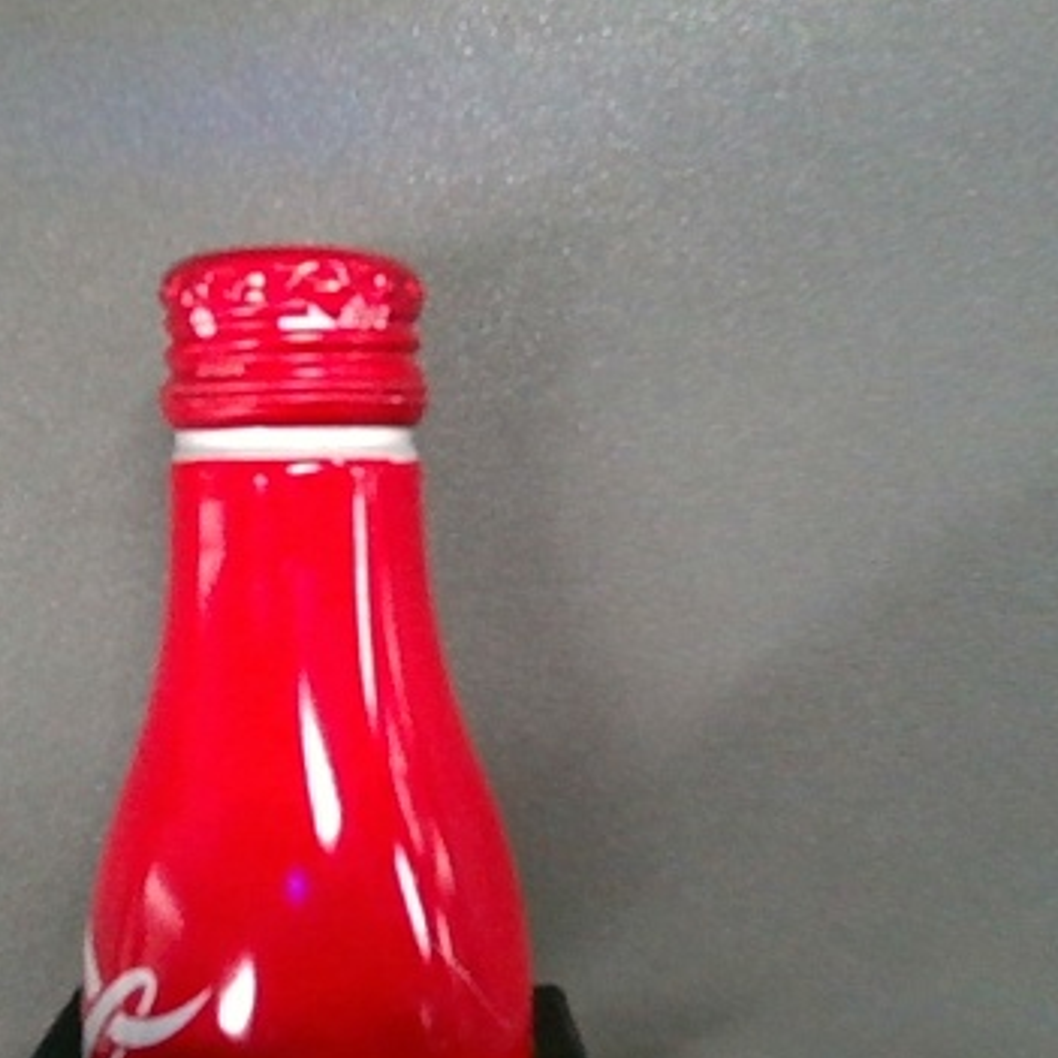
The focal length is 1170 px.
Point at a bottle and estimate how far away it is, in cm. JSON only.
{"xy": [308, 975], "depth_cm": 11.6}
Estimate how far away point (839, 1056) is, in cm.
16.5
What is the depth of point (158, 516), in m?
0.15
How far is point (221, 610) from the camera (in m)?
0.12
